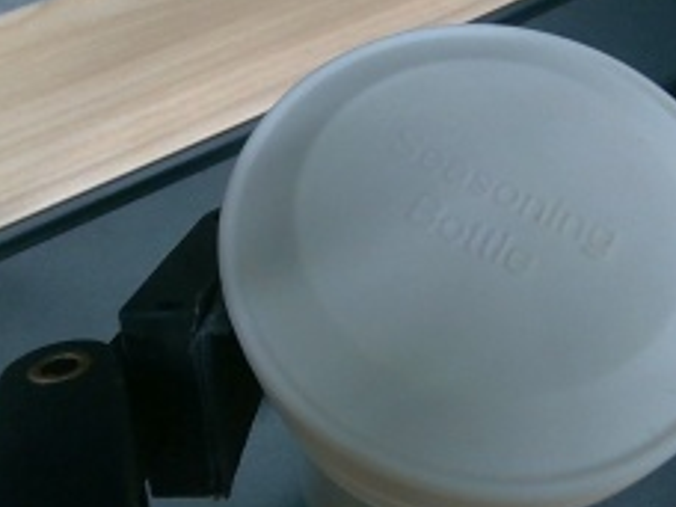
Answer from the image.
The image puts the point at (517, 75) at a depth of 84 mm.
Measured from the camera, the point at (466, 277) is 70 mm away.
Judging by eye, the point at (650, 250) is 70 mm from the camera.
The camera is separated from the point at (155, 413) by 83 mm.
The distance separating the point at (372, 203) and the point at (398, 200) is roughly 3 mm.
